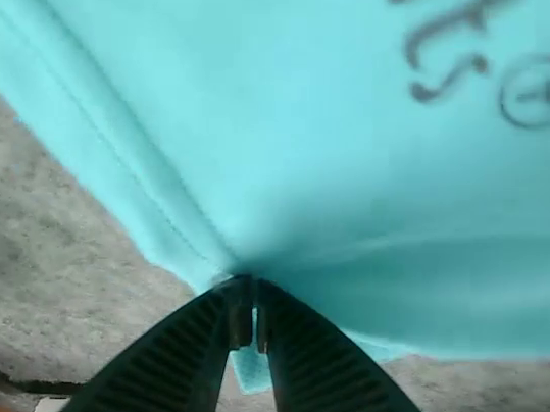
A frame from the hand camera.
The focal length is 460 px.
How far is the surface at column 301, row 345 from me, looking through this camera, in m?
Approximately 0.103 meters.

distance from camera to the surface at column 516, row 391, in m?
Roughly 0.167 meters.

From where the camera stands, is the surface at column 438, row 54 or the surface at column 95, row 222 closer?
The surface at column 438, row 54 is closer to the camera.

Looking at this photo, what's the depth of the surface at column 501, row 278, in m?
That's 0.129 meters.

